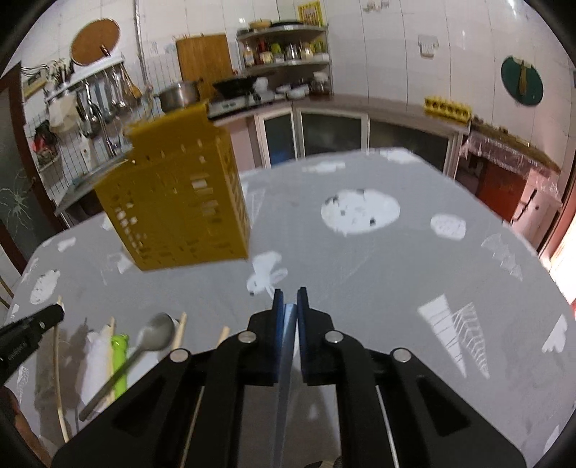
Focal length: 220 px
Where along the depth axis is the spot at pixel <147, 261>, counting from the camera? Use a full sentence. From the viewpoint of this photo, the spot at pixel <147, 261> is 9.1 in away.
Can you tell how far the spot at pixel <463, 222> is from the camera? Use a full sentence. Measured from the camera, the spot at pixel <463, 222> is 9.5 in away.
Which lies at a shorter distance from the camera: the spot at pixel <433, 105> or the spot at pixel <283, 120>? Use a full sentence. Between the spot at pixel <433, 105> and the spot at pixel <283, 120>, the one that comes first in depth is the spot at pixel <433, 105>.
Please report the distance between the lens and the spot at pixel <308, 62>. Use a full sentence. The z-distance from the camera to the spot at pixel <308, 62> is 53.4 in.
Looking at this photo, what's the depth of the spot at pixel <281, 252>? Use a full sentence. The depth of the spot at pixel <281, 252> is 9.5 in.
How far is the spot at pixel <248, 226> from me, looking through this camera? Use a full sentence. The depth of the spot at pixel <248, 226> is 10.8 in.
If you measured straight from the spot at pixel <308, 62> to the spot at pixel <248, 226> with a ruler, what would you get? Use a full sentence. The direct distance between the spot at pixel <308, 62> and the spot at pixel <248, 226> works out to 68.9 in.
